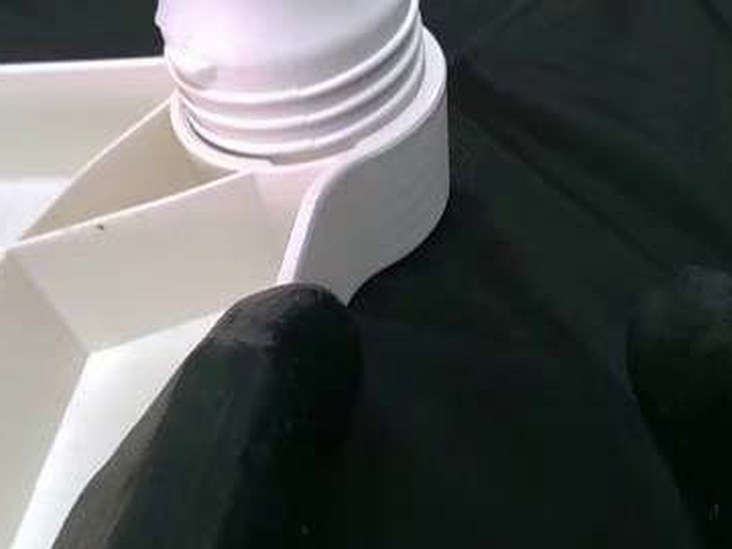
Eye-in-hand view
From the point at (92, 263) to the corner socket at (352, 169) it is 5.5 centimetres.
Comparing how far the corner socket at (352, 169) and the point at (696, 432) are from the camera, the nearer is the point at (696, 432).
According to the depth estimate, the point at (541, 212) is 16.7 centimetres from the camera.
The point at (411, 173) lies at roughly 15.0 centimetres from the camera.
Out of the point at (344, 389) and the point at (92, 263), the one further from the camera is the point at (92, 263).
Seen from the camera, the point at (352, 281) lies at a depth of 15.5 centimetres.
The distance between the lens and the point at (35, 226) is 16.3 centimetres.
